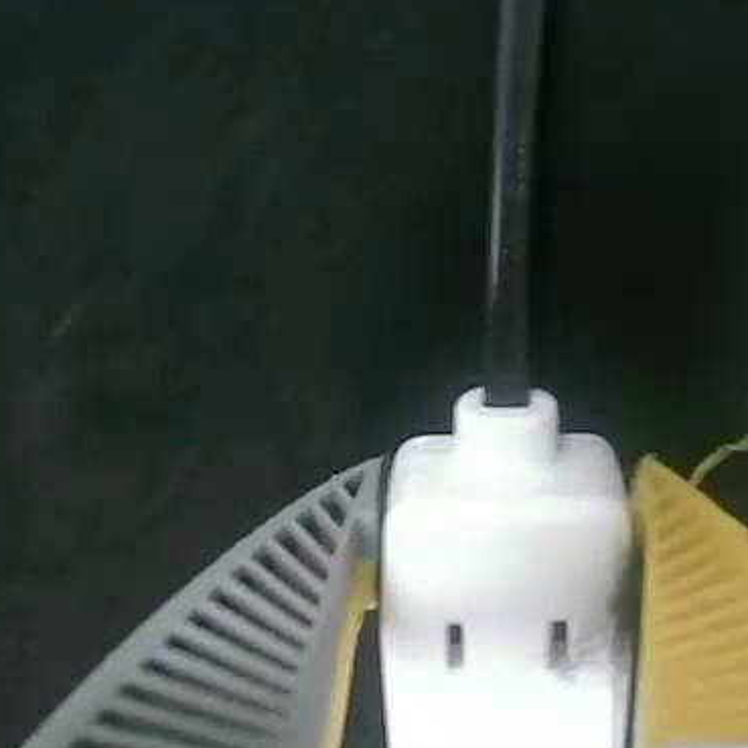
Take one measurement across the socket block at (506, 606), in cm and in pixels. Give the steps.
True size ≈ 2.8 cm
Endpoints: (382, 606), (619, 606)
Size in the image = 619 − 382 = 237 px
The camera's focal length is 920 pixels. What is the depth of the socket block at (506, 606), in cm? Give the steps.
Distance = focal length × true size ÷ size in the image = 920 × 2.8 ÷ 237 = 10.9 cm
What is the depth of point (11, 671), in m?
0.140
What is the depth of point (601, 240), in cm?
11.0
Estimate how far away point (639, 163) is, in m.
0.106
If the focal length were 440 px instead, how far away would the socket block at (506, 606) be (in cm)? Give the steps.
Distance = focal length × true size ÷ size in the image = 440 × 2.8 ÷ 237 = 5.2 cm
